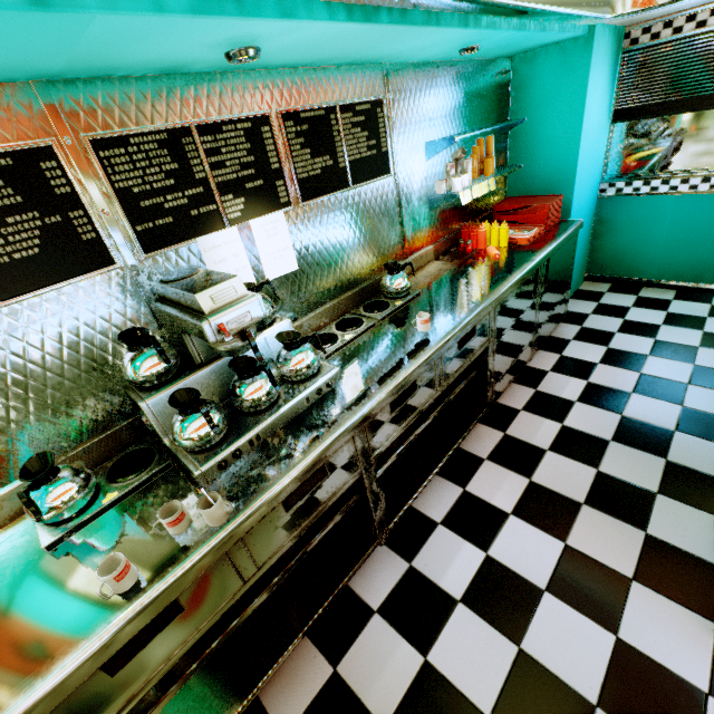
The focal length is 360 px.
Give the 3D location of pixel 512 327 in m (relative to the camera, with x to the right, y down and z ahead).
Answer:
(1.31, -0.25, 3.02)

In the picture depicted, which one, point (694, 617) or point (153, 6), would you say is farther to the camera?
point (694, 617)

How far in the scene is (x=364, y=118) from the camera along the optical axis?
7.86 ft

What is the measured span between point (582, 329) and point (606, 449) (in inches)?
71.4

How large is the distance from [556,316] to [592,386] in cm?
98

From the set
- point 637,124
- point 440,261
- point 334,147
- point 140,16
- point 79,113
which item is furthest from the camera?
point 637,124

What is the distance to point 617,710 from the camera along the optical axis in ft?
5.09

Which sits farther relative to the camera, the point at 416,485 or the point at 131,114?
the point at 416,485

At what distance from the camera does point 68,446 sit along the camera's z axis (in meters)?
1.65

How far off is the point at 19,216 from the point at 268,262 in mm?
1088

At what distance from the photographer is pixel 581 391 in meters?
3.21

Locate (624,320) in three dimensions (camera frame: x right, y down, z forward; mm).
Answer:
(3008, -408, 4020)

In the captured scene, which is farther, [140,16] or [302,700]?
[302,700]

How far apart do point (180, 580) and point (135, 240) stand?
1.42m

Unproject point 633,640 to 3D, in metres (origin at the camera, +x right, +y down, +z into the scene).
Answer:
(1.34, 1.38, 1.73)

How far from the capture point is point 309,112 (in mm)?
2094

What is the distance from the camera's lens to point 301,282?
7.79ft

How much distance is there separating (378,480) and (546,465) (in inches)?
48.8

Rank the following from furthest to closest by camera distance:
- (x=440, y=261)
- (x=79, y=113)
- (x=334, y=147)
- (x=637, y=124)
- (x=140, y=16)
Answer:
(x=637, y=124) → (x=440, y=261) → (x=334, y=147) → (x=79, y=113) → (x=140, y=16)

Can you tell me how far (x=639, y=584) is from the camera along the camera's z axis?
6.31 ft

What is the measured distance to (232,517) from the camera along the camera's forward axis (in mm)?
1364

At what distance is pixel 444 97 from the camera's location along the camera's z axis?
2.95 meters

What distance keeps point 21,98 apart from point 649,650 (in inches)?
138
